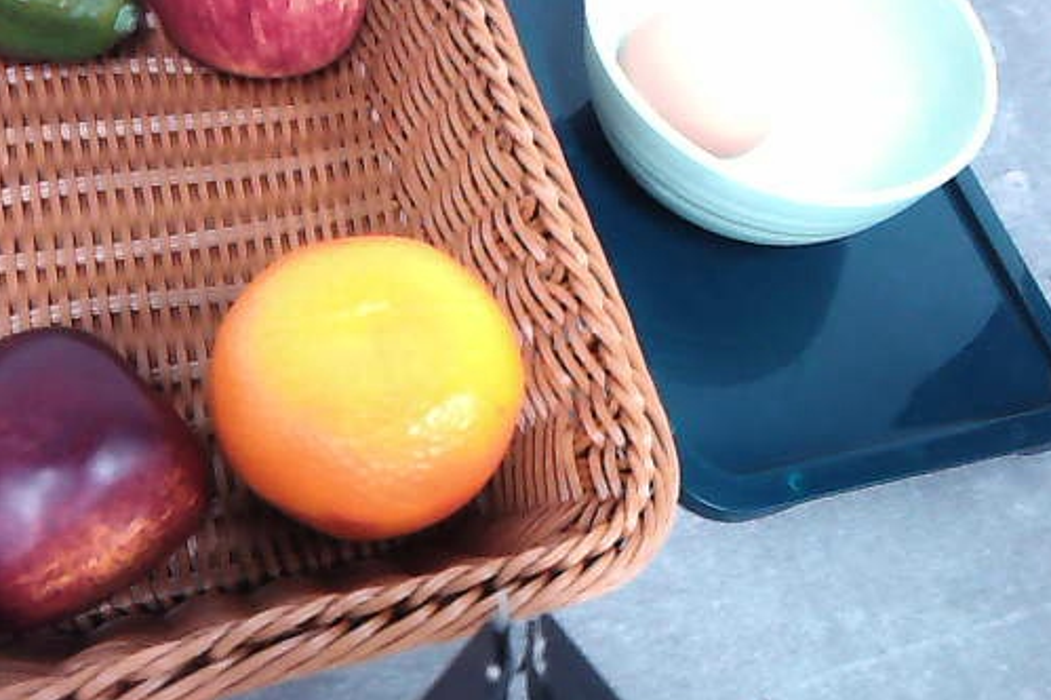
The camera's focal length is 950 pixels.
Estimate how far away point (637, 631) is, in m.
0.276
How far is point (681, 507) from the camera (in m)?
0.295
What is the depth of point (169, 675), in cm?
18.9
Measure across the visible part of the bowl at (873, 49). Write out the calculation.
True size ~ 13.5 cm
Opposite edges: (588, 78), (995, 78)
Apparent size = 995 - 588 = 407 px
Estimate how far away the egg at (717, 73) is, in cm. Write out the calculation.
True size ~ 6.0 cm
Opposite edges: (656, 12), (771, 127)
Apparent size = sqrt((771 - 656)**2 + (127 - 12)**2) = 163 px
Distance = focal length * true size / apparent size = 950 * 6.0 / 163 = 35.0 cm
